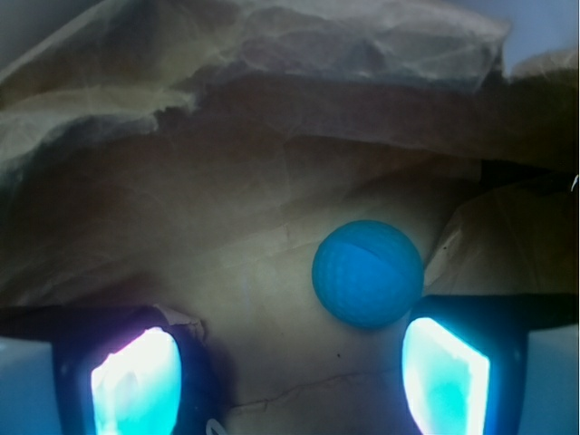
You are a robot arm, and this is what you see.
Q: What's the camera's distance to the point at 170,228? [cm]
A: approximately 13.0 centimeters
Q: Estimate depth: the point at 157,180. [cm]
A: approximately 11.0 centimeters
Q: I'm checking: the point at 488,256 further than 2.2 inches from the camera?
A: yep
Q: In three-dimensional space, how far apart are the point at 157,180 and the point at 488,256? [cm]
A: approximately 14.0 centimeters
